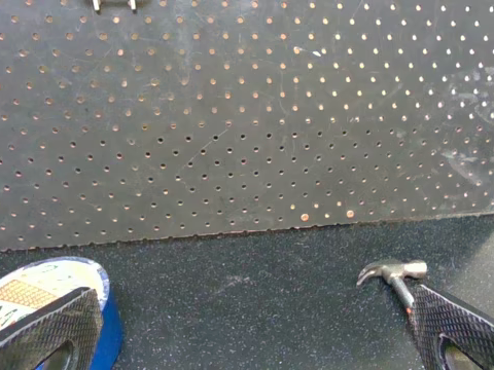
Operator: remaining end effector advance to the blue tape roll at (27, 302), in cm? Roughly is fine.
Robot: ~9 centimeters.
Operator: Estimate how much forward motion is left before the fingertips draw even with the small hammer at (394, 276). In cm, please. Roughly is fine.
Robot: ~15 centimeters.
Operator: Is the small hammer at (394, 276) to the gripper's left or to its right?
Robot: Right.
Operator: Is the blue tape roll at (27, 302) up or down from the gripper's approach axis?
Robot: Down.
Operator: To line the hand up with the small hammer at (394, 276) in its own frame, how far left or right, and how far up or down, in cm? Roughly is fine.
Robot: Right: 12 centimeters and down: 13 centimeters.
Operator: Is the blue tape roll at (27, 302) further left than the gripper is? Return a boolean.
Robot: True
